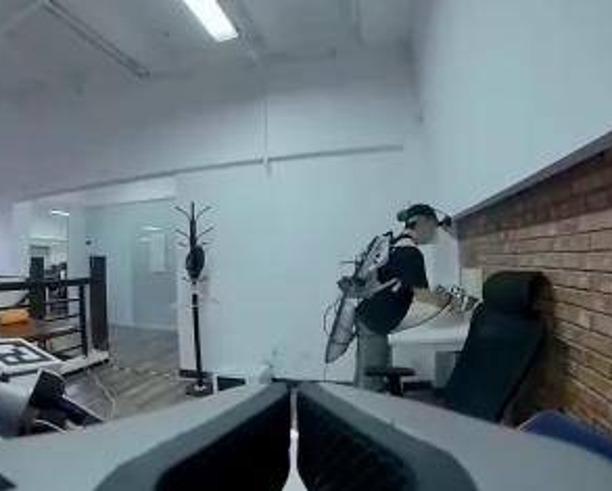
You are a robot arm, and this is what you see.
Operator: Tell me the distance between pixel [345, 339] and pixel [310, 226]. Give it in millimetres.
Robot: 1193
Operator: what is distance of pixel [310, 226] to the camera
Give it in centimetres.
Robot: 277.1
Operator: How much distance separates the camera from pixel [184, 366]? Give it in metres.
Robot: 3.030
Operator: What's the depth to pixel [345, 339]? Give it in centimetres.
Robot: 184.4
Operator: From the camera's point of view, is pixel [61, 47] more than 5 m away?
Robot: Nope
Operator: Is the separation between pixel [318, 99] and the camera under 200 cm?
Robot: Nope
